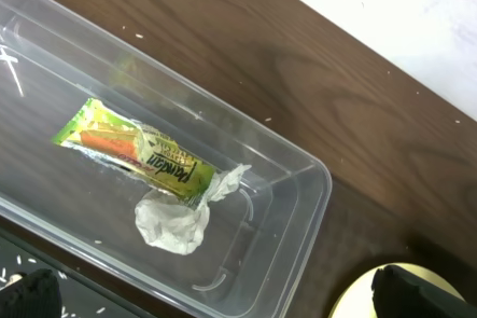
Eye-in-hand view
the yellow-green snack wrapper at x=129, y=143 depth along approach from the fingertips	20.6 cm
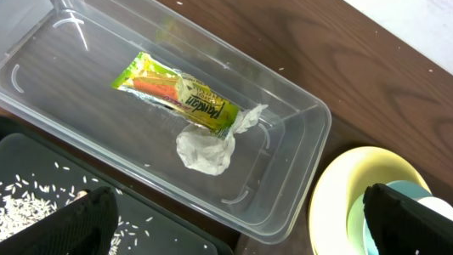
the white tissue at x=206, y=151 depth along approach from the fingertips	16.6 cm
